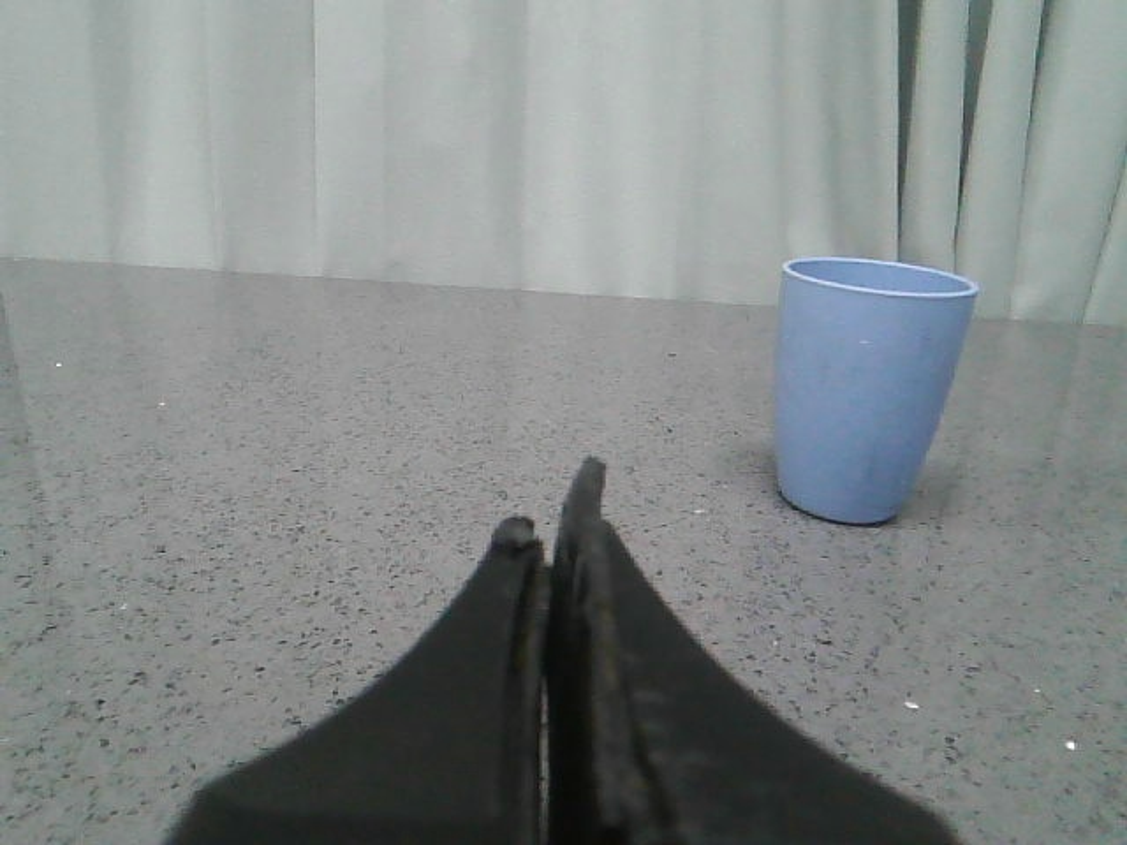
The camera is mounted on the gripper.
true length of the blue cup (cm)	12
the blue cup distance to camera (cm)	35
